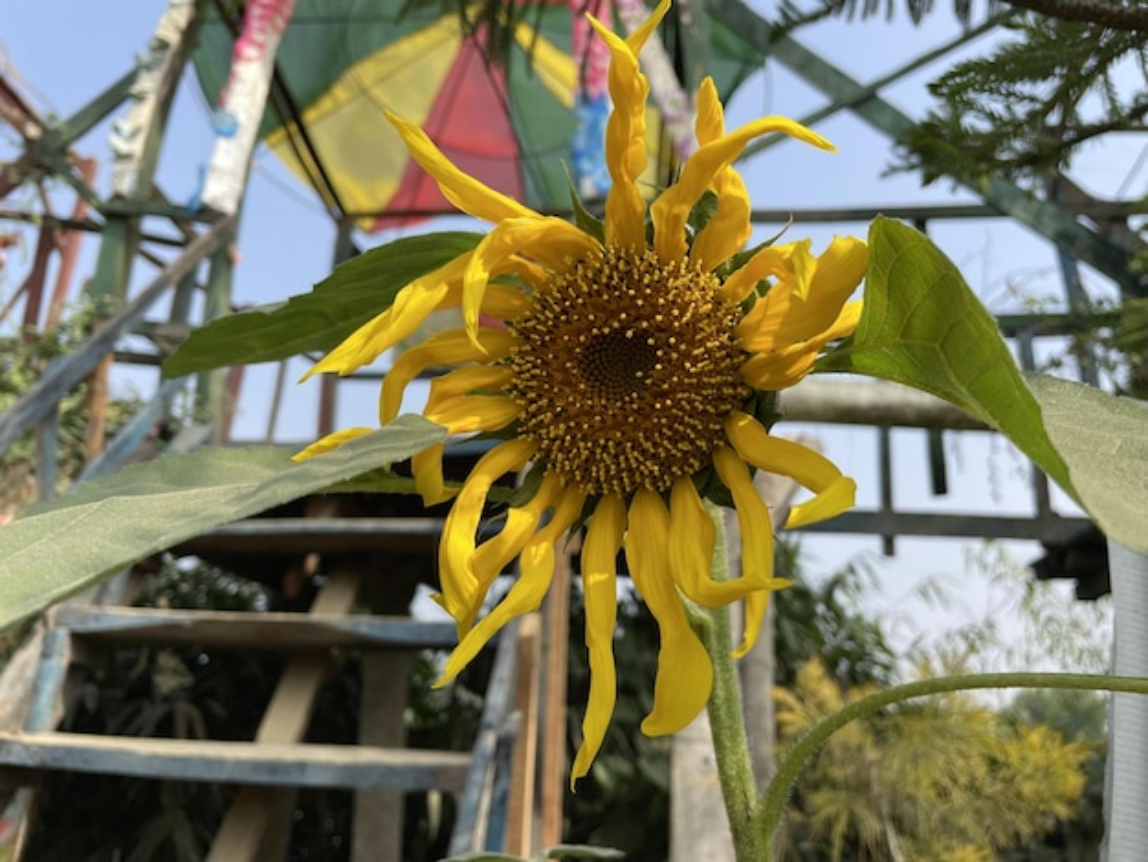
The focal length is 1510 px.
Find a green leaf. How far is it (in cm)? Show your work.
Pixel: (318, 307)
Edges: (164, 373), (479, 237)
Size in pixels = sqrt((479 - 164)^2 + (373 - 237)^2) = 343 px
True size: about 9.9 cm
Distance from the camera = focal length * true size / size in pixels = 1510 * 9.9 / 343 = 43.6 cm
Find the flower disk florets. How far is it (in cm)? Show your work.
Pixel: (628, 371)
Edges: (589, 492), (661, 261)
Size in pixels = sqrt((661 - 589)^2 + (492 - 261)^2) = 242 px
True size: about 7.0 cm
Distance from the camera = focal length * true size / size in pixels = 1510 * 7.0 / 242 = 43.7 cm
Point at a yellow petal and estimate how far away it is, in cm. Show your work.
Pixel: (600, 624)
Edges: (571, 785), (607, 496)
Size in pixels = sqrt((607 - 571)^2 + (785 - 496)^2) = 291 px
True size: about 8.1 cm
Distance from the camera = focal length * true size / size in pixels = 1510 * 8.1 / 291 = 42.0 cm
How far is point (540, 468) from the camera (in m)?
0.44
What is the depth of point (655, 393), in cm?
43.4
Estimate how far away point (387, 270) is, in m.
0.43
